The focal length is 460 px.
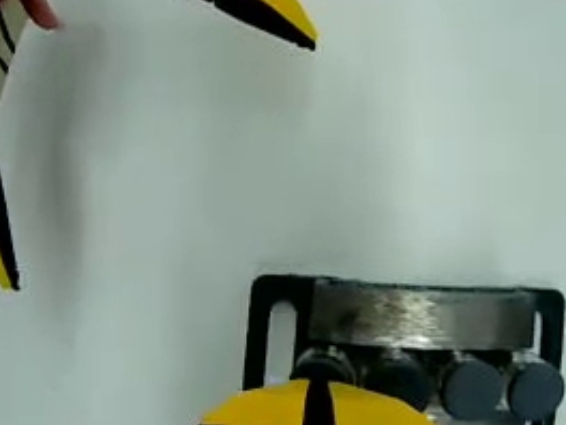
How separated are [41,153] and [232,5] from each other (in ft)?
0.47

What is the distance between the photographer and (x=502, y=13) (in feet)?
0.68

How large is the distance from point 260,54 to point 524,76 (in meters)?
0.14

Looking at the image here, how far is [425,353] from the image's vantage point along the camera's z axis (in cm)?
14.1

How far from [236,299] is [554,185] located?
15.6 centimetres

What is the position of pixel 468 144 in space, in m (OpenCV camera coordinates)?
(0.086, -0.030, 0.197)

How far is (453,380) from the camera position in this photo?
0.12m

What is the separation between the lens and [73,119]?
0.765ft

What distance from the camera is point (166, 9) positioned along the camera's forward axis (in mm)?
237

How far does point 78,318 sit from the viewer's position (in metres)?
0.21

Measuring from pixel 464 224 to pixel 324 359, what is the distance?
95 millimetres

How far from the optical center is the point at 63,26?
249 mm

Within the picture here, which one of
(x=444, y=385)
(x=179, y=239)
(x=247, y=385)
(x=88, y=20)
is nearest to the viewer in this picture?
(x=444, y=385)

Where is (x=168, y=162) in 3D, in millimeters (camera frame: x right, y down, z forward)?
(-57, -24, 219)

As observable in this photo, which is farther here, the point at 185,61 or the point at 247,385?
the point at 185,61

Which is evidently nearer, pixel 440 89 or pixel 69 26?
pixel 440 89

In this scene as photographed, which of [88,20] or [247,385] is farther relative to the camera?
[88,20]

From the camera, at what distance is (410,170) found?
0.654 ft

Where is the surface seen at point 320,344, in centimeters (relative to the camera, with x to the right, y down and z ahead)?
(1.2, 4.5, 15.1)

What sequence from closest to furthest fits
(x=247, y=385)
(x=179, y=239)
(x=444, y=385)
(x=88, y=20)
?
(x=444, y=385)
(x=247, y=385)
(x=179, y=239)
(x=88, y=20)

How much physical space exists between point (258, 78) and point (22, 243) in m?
0.16

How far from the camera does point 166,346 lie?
202mm

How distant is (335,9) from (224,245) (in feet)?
0.44
